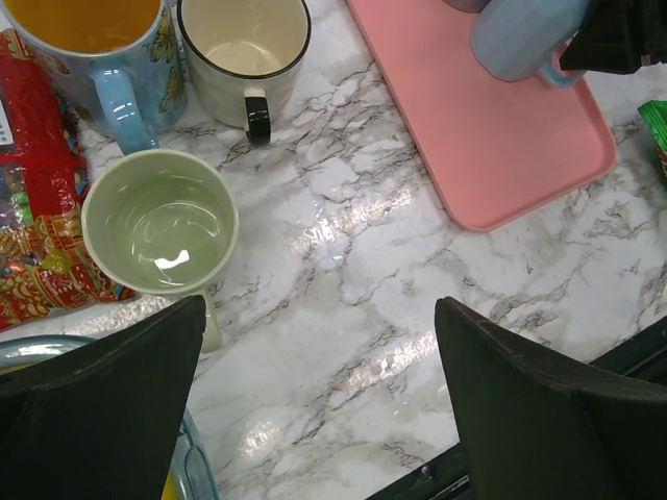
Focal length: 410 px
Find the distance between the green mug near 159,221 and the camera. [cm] 32
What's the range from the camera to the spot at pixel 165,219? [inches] 13
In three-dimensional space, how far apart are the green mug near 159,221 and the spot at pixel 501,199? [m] 0.31
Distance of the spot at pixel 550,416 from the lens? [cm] 7
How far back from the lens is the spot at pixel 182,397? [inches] 5
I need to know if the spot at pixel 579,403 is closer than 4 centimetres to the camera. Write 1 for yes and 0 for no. 0
